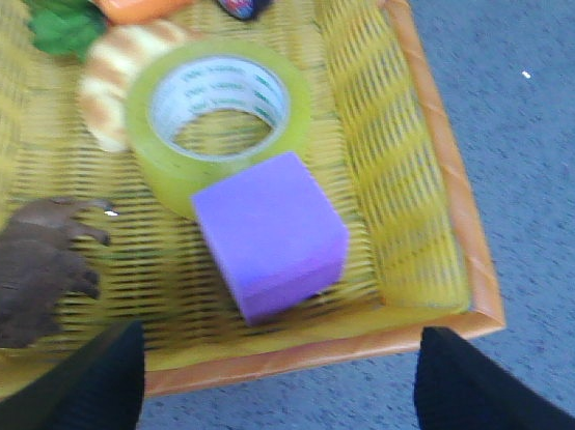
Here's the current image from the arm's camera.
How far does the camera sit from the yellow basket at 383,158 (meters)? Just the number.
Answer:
0.314
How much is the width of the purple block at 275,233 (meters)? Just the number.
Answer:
0.062
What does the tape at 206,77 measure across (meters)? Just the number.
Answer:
0.110
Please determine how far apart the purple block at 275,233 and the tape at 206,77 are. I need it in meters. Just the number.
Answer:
0.138
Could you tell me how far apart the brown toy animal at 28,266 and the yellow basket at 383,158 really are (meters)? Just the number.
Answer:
0.208
